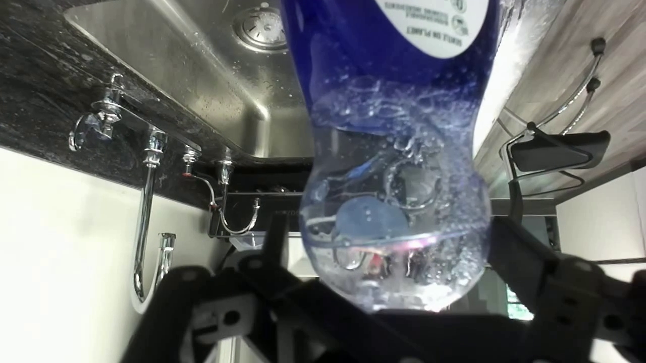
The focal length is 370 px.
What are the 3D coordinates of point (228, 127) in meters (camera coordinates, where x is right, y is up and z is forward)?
(-0.187, 0.111, 0.734)

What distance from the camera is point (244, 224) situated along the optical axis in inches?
32.13

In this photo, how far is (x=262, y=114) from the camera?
0.855m

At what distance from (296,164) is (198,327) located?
2.519ft

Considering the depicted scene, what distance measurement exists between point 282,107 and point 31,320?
0.588 meters

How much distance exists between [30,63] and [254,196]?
1.547 feet

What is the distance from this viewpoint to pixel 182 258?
796 mm

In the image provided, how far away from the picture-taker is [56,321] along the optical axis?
0.509 meters

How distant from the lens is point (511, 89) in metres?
0.476

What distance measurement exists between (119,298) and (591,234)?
4976mm

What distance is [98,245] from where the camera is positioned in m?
0.576

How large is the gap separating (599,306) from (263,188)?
0.784 meters

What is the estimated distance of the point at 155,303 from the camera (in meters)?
0.095

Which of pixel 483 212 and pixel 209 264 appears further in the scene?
pixel 209 264

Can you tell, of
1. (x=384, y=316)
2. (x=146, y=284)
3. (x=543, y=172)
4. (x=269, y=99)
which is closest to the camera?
(x=384, y=316)

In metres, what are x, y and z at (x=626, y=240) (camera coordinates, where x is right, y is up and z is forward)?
(3.016, -0.566, 3.688)

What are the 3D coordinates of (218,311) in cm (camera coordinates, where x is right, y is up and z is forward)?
(-3.1, -3.8, 11.0)

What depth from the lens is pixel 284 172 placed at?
86.3 centimetres

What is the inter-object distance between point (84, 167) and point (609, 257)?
4729 millimetres

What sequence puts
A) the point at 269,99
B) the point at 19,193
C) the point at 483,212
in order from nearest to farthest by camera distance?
the point at 483,212 → the point at 19,193 → the point at 269,99

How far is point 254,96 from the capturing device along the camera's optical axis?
2.647ft

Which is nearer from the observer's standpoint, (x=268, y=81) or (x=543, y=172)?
(x=268, y=81)

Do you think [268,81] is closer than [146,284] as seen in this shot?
No
